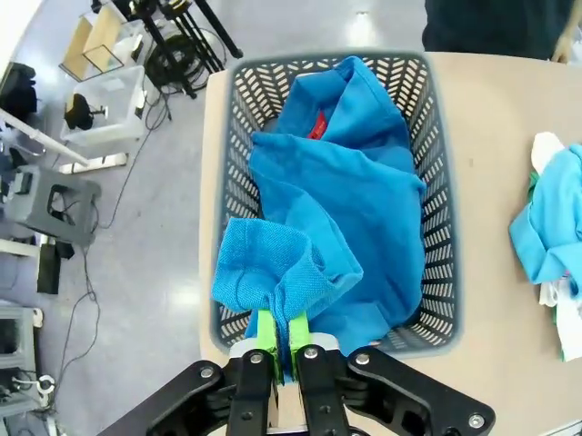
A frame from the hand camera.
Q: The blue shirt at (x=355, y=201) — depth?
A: 33.9 centimeters
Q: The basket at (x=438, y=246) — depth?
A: 30.6 centimeters
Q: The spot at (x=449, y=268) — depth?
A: 27.2 centimeters
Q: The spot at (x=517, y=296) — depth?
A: 34.9 centimeters
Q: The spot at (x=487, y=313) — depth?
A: 35.3 centimeters
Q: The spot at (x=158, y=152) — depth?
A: 150.7 centimeters
